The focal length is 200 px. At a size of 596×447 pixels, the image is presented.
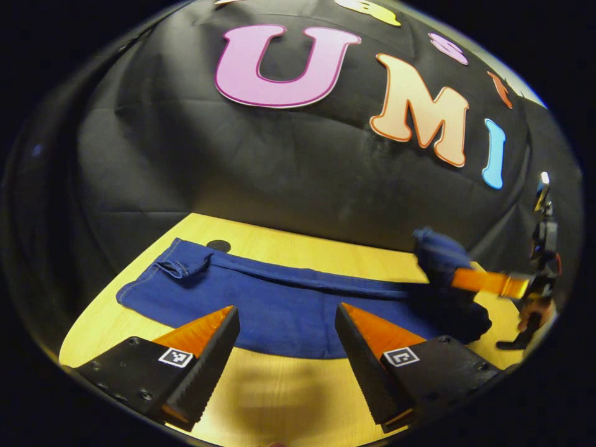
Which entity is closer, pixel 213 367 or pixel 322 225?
pixel 213 367

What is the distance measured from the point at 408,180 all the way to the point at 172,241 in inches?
22.87

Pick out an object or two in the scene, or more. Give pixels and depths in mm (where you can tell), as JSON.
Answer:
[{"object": "cuffs", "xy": [174, 266], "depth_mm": 244}, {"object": "waist", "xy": [437, 252]}, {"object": "wooden table", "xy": [277, 397]}]

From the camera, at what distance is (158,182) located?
1.404ft

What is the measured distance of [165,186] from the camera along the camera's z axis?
441mm

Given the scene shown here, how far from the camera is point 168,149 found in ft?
1.275

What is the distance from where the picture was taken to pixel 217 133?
1.247 ft

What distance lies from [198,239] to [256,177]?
21.2 cm

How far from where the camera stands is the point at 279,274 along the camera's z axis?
0.324 m

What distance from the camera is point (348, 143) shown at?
391 millimetres

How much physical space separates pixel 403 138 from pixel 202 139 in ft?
1.530

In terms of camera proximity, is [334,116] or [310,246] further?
[310,246]

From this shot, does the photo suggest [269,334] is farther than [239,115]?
No

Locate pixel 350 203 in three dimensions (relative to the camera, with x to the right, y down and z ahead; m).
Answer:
(0.130, -0.057, 0.475)

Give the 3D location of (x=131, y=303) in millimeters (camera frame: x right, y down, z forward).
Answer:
(-231, 126, 182)

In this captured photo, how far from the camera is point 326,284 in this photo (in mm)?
330

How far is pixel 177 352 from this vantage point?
60 millimetres

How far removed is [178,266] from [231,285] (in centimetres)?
9.3
